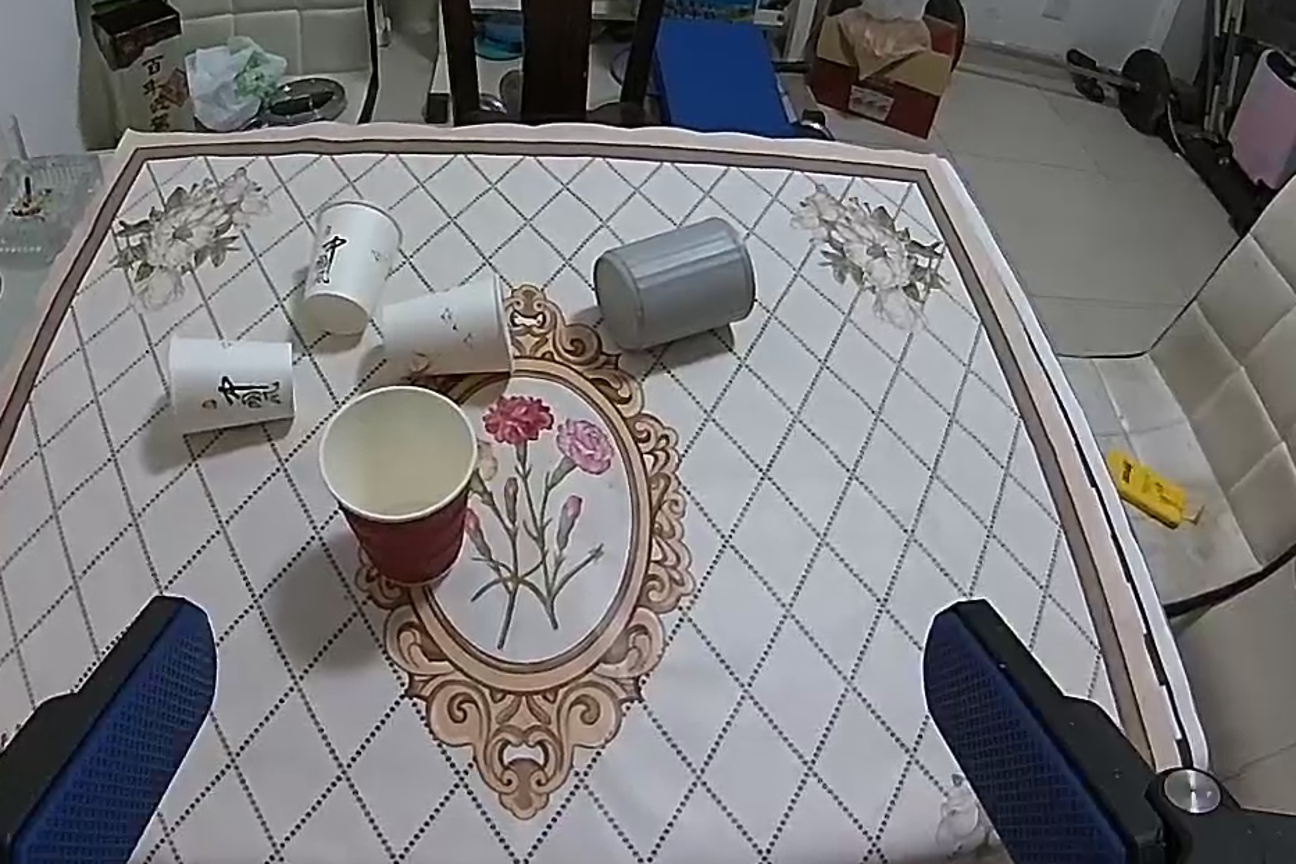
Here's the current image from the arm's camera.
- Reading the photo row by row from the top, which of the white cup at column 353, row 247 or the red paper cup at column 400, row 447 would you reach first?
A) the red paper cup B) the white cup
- B) the white cup
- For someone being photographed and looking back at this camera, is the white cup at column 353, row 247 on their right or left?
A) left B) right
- B) right
